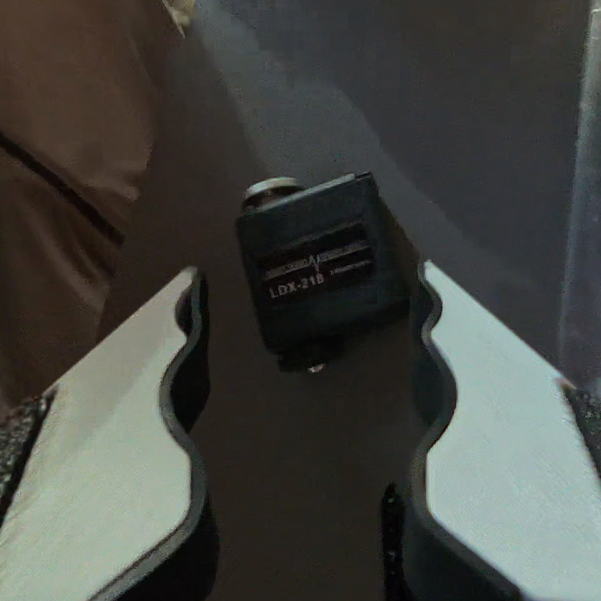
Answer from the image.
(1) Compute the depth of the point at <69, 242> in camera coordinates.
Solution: It's 29.0 centimeters away.
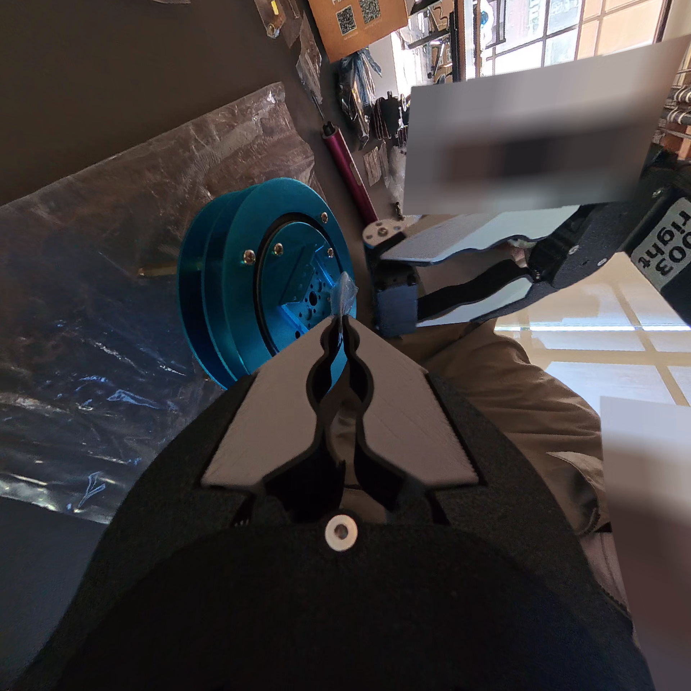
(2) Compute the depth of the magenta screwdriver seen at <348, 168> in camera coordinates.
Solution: It's 33.1 centimeters away.
